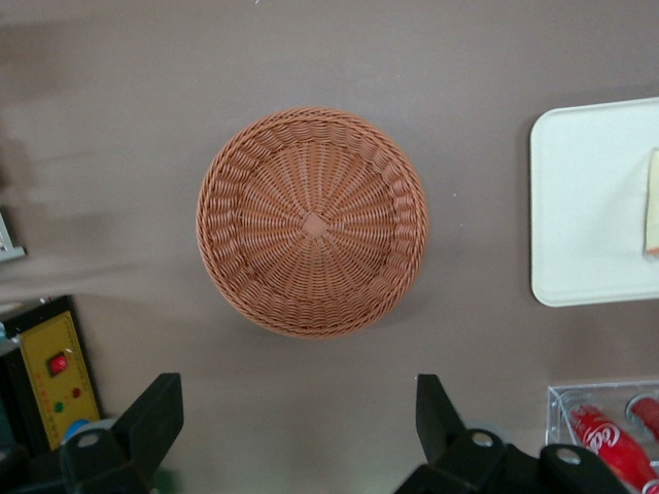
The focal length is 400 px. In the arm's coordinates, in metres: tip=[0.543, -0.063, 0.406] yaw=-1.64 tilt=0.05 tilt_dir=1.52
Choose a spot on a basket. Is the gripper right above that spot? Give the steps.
Basket: pixel (312, 213)
Spot straight below the gripper: (337, 242)
Error right in the picture ≈ -0.034 m
Error up in the picture ≈ 0.041 m
Picture right, in the arm's axes = (cos(yaw), sin(yaw)) = (cos(-1.64), sin(-1.64)) = (-0.069, -0.998)
Picture up, in the arm's axes = (-sin(yaw), cos(yaw)) = (0.998, -0.069)
Move = error right × picture right + error up × picture up = -0.034 × (-0.069, -0.998) + 0.041 × (0.998, -0.069) = (0.043, 0.031) m
Goal = tip + move = (0.543, -0.063) + (0.043, 0.031) = (0.586, -0.032) m
Distance to move = √(0.043² + 0.031²) = 0.053 m
Lined up (within 0.02 m)? 0.053 ≥ 0.02, so no
